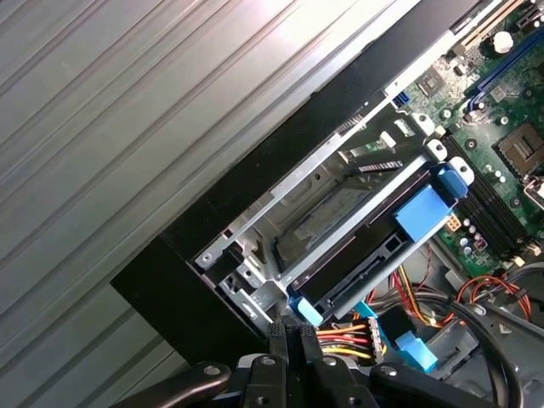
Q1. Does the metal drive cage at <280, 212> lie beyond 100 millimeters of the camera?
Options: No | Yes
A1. Yes

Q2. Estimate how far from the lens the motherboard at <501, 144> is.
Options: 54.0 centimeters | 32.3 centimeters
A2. 32.3 centimeters

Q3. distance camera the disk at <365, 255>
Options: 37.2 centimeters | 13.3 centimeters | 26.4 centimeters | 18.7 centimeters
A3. 18.7 centimeters

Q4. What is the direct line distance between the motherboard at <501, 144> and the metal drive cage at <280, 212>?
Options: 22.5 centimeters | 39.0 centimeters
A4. 22.5 centimeters

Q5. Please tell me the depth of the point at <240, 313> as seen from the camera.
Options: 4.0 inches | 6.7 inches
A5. 6.7 inches

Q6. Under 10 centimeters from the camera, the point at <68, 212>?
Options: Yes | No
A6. No

